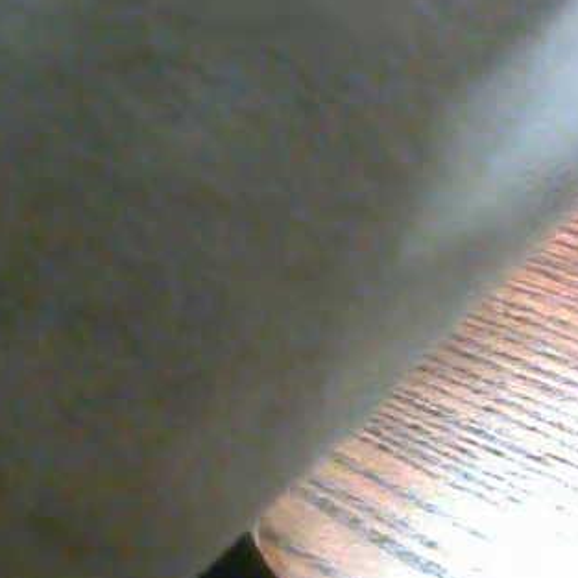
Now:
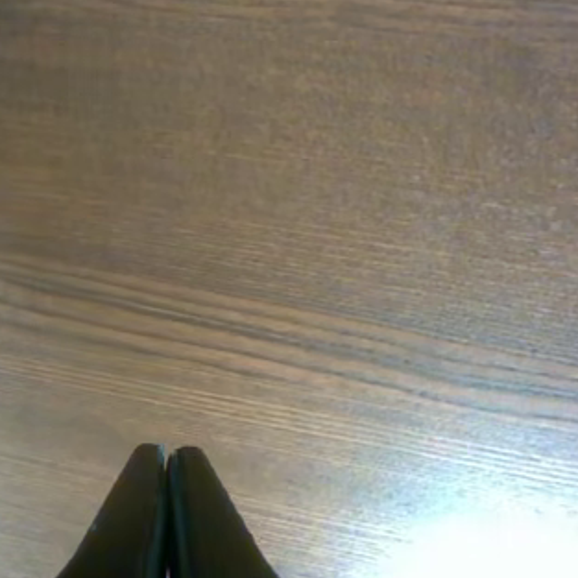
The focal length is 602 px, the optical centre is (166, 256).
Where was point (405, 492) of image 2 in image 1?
out of view
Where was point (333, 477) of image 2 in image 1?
out of view
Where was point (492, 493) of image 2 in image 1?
out of view
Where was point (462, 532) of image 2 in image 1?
out of view
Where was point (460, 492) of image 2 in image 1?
out of view
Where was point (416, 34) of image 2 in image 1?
out of view
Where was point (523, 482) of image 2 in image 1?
out of view
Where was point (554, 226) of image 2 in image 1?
out of view
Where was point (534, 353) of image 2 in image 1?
out of view
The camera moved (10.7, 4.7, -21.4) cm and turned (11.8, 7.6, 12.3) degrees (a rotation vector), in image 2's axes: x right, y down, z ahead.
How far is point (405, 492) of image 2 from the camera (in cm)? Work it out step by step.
Match in image 1: out of view, so can't triangulate
Estimated depth ≈ 28.4 cm
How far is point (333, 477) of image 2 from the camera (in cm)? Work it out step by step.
Match in image 1: out of view, so can't triangulate
Estimated depth ≈ 28.9 cm
